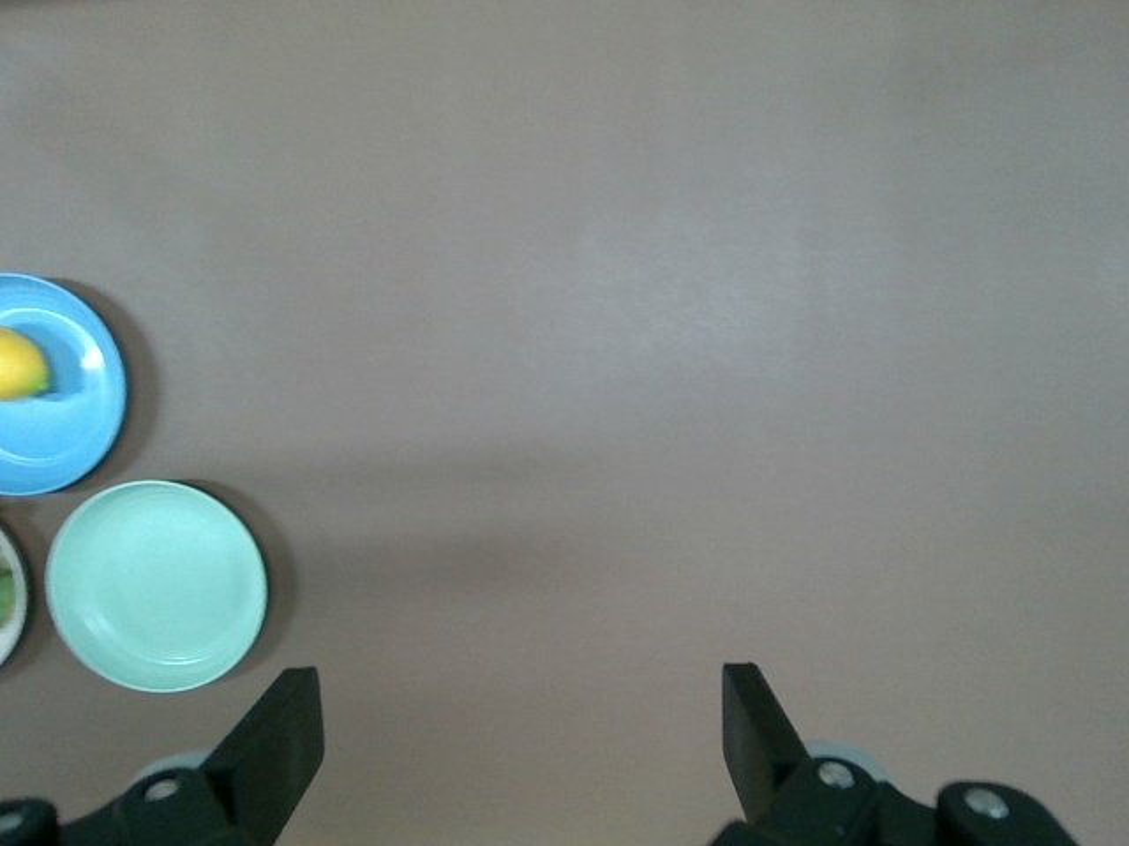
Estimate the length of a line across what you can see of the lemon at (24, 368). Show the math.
Real size ≈ 5.2 cm
Edges: (24, 335), (24, 395)
Size in the image = 395 - 335 = 60 px
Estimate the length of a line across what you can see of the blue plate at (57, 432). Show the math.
Real size ≈ 17.9 cm
Edges: (63, 289), (63, 487)
Size in the image = 487 - 289 = 198 px
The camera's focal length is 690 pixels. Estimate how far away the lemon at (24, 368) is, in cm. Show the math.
Depth = focal length * real size / size in the image = 690 * 5.2 / 60 = 59.8 cm
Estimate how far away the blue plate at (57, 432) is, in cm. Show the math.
Depth = focal length * real size / size in the image = 690 * 17.9 / 198 = 62.4 cm
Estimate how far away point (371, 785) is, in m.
0.660
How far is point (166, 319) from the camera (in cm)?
62.1
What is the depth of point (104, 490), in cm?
61.6
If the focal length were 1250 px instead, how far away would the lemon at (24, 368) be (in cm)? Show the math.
Depth = focal length * real size / size in the image = 1250 * 5.2 / 60 = 108.3 cm
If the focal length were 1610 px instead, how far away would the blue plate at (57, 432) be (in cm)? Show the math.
Depth = focal length * real size / size in the image = 1610 * 17.9 / 198 = 145.6 cm
